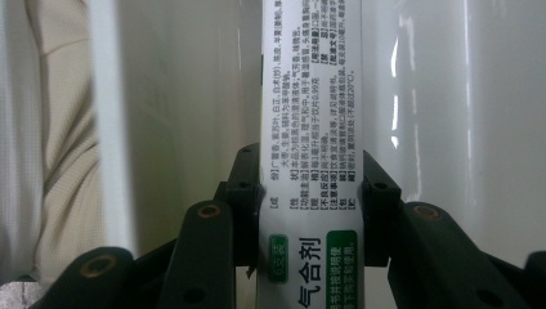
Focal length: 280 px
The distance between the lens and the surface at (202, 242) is 0.061 m.
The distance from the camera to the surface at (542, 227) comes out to 0.188 m.
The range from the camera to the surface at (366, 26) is 0.187 m.
